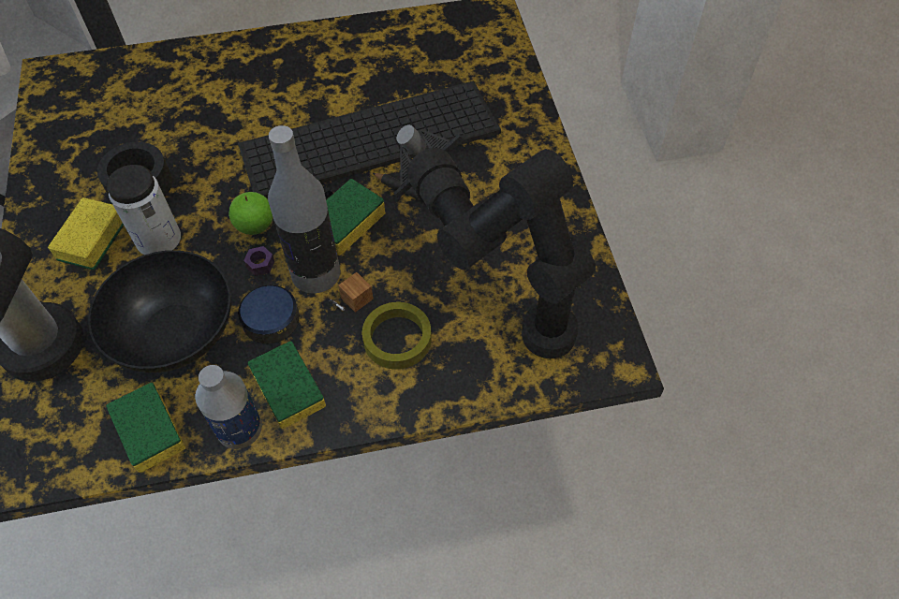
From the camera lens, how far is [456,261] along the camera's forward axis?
103.5 centimetres

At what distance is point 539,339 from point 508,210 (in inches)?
9.62

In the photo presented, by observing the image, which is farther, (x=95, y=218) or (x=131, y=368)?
(x=95, y=218)

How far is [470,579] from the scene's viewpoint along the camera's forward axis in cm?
164.3

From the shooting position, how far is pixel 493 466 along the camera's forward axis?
5.818 feet

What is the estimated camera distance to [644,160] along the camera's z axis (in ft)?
7.40

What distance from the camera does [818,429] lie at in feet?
5.96

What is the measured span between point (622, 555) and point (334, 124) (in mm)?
1030

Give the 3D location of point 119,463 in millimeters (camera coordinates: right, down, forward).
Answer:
(-443, 221, 1090)

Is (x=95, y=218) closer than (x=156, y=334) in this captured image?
No

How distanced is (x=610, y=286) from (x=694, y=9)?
95.8cm

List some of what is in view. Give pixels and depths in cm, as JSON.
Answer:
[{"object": "bowl", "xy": [160, 311], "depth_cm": 121.6}, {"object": "sponge", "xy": [145, 427], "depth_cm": 108.5}]

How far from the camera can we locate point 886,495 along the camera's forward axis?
1733 millimetres

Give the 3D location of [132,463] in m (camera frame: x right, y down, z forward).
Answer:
(-0.413, 0.214, 1.058)

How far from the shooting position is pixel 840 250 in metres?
2.08

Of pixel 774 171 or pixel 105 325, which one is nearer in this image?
pixel 105 325

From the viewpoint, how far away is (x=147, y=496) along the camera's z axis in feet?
5.71

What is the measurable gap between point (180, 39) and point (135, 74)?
11.6 centimetres
